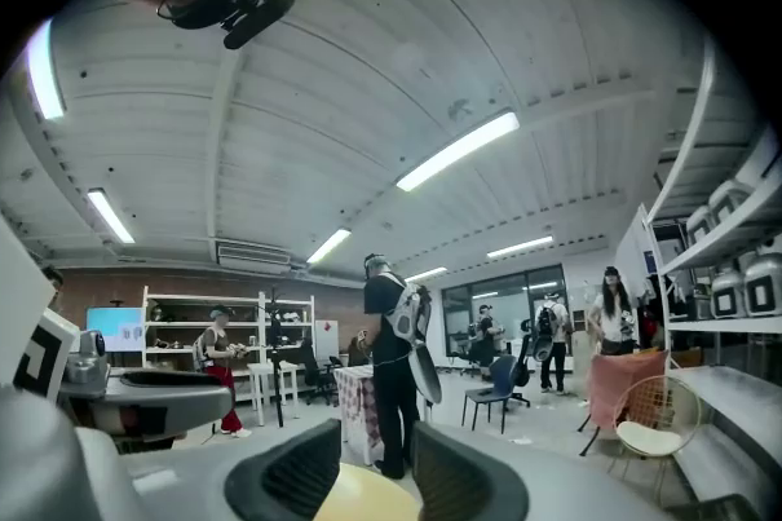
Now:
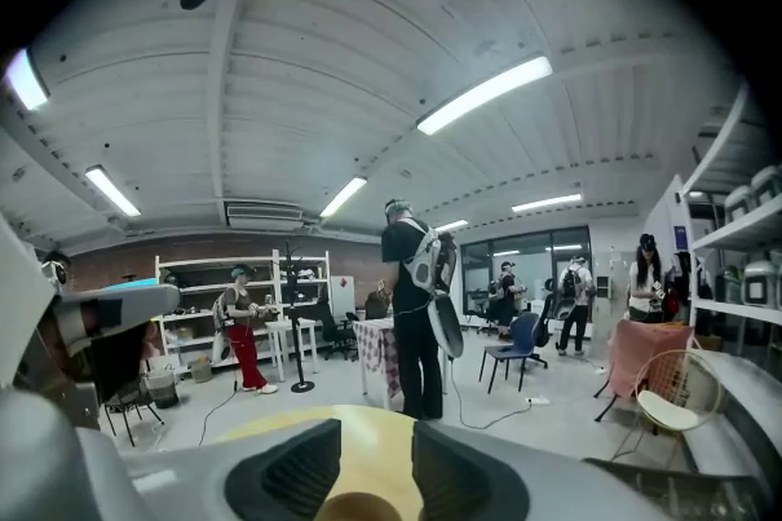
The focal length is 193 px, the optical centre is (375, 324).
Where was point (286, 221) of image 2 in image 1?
[274, 265]
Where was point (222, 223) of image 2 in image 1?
[213, 261]
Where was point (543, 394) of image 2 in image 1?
[526, 435]
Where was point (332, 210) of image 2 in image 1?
[319, 256]
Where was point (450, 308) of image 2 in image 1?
[428, 357]
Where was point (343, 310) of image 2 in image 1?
[326, 354]
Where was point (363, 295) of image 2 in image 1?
[347, 339]
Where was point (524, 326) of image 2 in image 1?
[502, 368]
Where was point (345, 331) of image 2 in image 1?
[328, 375]
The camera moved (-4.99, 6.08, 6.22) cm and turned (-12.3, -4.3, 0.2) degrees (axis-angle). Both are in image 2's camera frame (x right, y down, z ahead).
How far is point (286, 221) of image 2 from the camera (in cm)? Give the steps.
Same point in image 1: (274, 265)
Lens distortion: too large to triangulate
Estimated depth ≈ 301.5 cm
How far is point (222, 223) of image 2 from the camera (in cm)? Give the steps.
Same point in image 1: (213, 261)
Lens distortion: too large to triangulate
Estimated depth ≈ 268.6 cm
